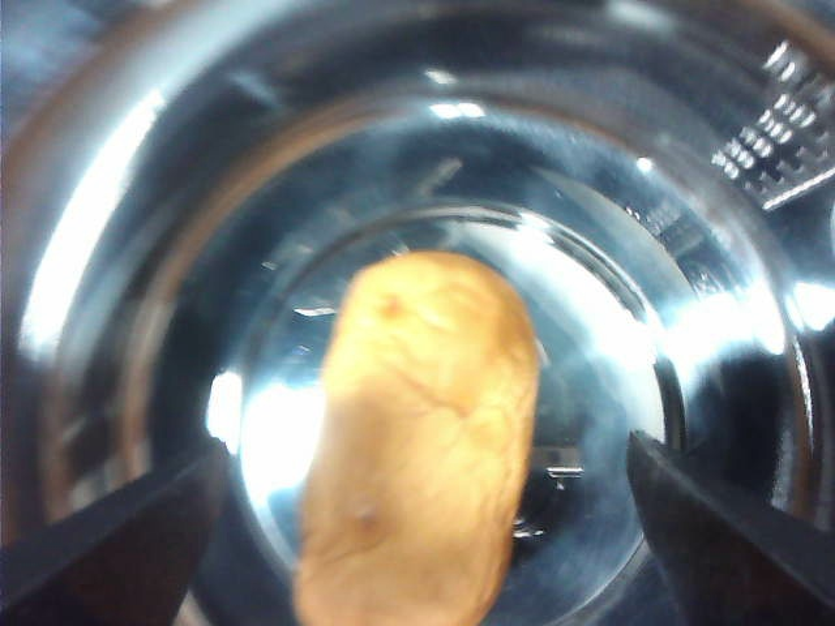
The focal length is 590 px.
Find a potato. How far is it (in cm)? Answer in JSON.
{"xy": [431, 377], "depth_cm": 12.2}
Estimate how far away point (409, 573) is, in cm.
11.9
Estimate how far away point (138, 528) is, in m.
0.089
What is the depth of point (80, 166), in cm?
13.0
